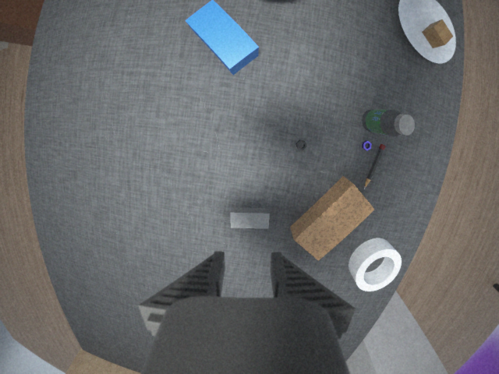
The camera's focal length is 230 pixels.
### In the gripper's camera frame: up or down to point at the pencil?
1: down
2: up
2

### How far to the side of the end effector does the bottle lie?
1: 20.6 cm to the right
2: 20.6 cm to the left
1

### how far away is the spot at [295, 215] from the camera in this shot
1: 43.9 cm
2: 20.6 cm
1

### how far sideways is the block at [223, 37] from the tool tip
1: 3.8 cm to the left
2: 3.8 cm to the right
1

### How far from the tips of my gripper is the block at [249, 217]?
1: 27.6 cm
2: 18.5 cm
1

